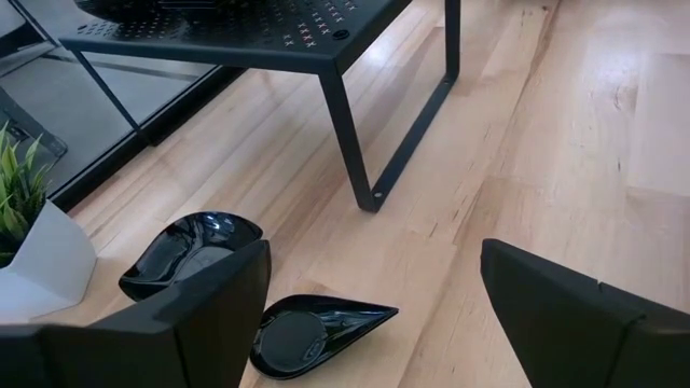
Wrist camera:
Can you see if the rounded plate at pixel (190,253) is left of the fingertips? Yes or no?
Yes.

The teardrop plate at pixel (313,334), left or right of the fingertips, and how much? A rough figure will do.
Left: 3 cm.

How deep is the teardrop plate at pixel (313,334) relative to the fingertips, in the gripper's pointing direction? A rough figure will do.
Roughly 8 cm.

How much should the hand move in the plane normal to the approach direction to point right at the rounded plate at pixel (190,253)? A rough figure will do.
Left: 13 cm; down: 8 cm.

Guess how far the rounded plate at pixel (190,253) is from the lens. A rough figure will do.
Roughly 27 cm.

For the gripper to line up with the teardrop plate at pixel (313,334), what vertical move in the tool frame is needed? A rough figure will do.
Down: 10 cm.

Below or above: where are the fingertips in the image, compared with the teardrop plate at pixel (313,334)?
Above.

